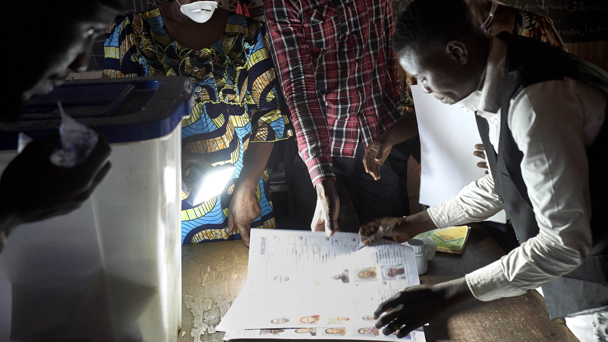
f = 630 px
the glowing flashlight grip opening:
0.08 m
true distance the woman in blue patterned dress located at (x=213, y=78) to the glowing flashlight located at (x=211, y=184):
0.28 m
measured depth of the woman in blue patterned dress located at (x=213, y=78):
1.57 m
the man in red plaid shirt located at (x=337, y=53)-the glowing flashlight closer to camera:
the glowing flashlight
